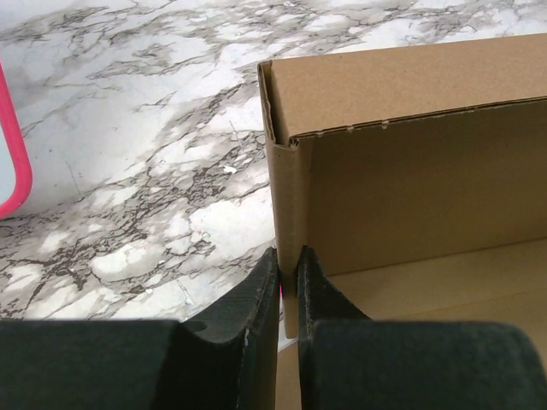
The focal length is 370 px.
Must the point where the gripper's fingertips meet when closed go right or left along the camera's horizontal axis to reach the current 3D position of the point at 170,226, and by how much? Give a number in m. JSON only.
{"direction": "left", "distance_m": 0.069}

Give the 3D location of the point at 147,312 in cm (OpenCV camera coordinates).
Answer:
(-6.6, 5.7, 20.2)

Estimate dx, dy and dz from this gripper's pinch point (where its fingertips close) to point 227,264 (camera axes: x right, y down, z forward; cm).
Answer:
(-3.3, 1.3, 6.6)

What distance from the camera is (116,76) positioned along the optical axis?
0.31 metres

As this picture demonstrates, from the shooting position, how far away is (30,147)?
271 millimetres

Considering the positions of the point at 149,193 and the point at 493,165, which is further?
the point at 149,193

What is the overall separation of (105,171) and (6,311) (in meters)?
0.10

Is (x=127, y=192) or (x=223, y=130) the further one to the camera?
(x=223, y=130)

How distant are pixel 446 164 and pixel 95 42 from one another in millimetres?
321

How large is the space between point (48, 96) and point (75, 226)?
4.97 inches

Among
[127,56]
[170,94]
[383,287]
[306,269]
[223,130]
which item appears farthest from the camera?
[127,56]

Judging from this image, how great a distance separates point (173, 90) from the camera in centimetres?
29.6

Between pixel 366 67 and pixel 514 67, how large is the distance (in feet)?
0.13

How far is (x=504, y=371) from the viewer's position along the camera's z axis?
0.03 m

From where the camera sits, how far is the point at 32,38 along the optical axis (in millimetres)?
340

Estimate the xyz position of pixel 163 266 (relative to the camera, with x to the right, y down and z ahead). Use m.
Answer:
(-0.062, 0.035, 0.216)

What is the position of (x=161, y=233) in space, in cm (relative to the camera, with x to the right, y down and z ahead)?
(-6.6, 1.7, 22.8)

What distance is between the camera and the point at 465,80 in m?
0.09

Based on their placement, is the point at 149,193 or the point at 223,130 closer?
the point at 149,193

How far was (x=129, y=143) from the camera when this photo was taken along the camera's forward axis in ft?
0.88

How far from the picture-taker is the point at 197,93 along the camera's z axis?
11.53 inches

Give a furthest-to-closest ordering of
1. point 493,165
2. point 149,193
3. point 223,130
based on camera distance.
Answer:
1. point 223,130
2. point 149,193
3. point 493,165

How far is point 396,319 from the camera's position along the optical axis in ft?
0.61

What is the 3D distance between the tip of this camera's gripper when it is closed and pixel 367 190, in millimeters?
40

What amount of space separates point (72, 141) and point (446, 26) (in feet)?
1.08

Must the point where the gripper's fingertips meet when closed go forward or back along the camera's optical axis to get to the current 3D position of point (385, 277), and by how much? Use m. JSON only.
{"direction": "forward", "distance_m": 0.049}

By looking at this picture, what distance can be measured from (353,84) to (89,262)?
191mm
